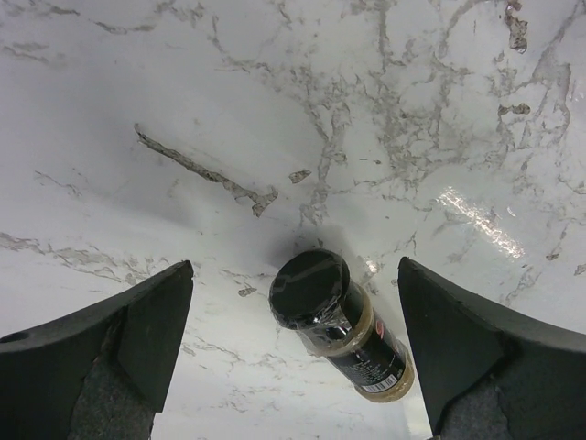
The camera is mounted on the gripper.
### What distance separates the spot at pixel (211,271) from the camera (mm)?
188 mm

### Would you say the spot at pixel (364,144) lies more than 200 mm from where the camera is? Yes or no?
no

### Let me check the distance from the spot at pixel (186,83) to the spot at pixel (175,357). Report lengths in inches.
3.8 in

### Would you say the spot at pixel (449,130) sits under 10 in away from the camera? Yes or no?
yes

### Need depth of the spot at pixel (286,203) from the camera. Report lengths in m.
0.162 m

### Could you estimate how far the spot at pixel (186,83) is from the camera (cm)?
12.6 cm

